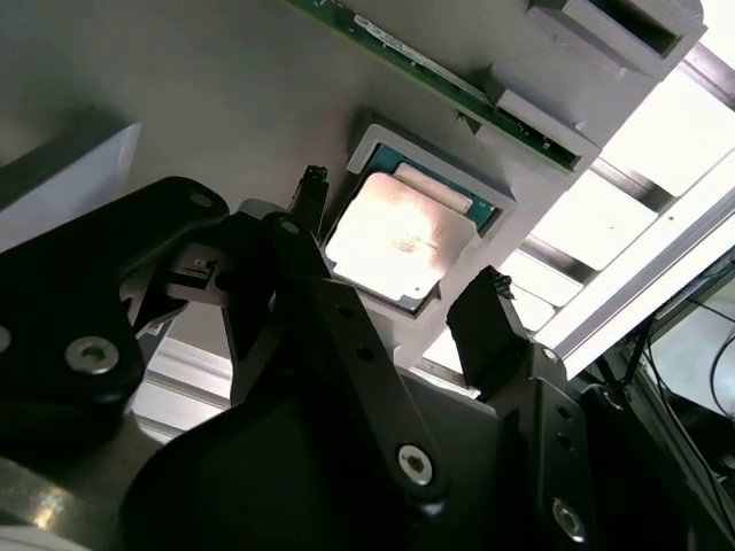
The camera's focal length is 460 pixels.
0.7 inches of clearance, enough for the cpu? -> no
